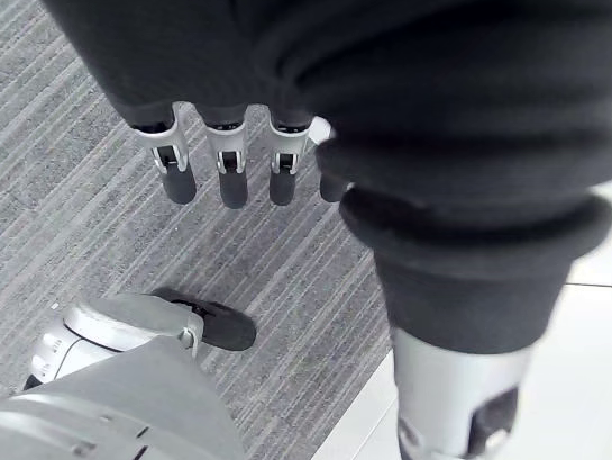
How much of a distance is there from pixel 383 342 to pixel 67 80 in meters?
0.657

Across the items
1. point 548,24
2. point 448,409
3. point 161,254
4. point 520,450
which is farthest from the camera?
point 161,254

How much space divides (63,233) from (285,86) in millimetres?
570

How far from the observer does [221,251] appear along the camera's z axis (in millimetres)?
541

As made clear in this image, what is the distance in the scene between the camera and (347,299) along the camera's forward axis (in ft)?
1.927

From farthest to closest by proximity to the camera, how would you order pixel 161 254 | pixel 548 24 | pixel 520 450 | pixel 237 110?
pixel 161 254 > pixel 520 450 > pixel 237 110 > pixel 548 24

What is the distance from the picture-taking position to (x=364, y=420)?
56.8 centimetres

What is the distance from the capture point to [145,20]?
0.060 m

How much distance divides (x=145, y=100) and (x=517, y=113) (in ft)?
0.270

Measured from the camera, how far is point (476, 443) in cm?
7.1

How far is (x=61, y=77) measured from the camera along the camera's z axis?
498mm

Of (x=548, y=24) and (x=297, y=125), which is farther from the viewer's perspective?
(x=297, y=125)

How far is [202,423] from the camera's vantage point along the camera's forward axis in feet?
0.533

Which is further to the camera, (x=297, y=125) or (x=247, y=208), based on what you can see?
(x=247, y=208)

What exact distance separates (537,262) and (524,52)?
3.1 cm

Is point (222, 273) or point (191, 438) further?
point (222, 273)

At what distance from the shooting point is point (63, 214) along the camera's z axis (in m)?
0.506

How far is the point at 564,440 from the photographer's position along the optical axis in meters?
0.354

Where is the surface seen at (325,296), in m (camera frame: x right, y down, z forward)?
(0.033, 0.112, 0.579)

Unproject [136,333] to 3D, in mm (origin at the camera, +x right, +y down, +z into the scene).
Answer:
(-118, 72, 234)

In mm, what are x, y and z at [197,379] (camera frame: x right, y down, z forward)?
(-63, 86, 196)

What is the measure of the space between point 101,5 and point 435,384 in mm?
92

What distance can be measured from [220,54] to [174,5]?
0.014m
